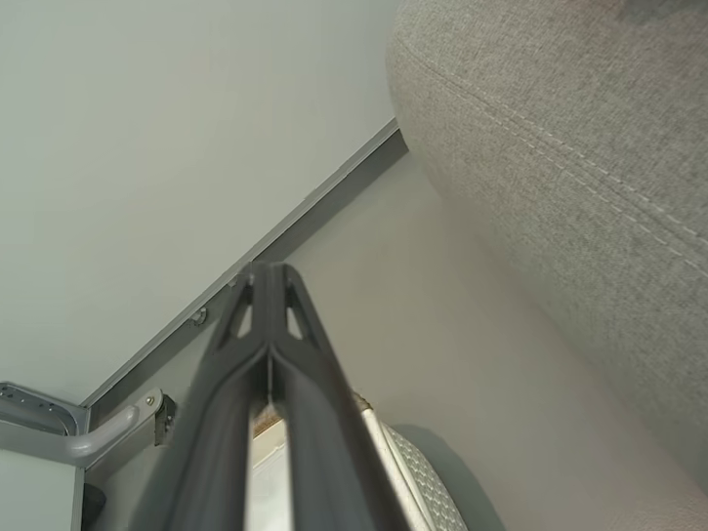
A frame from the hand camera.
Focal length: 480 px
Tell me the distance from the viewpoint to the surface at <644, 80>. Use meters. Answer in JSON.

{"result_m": 0.196}

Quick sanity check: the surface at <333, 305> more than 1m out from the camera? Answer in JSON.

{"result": false}

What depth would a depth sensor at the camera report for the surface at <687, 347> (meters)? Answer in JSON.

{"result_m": 0.189}

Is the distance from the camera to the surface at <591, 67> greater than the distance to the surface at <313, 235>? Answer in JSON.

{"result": false}

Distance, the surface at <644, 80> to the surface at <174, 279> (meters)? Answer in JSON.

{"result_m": 0.683}

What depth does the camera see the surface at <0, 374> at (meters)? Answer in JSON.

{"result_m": 0.731}

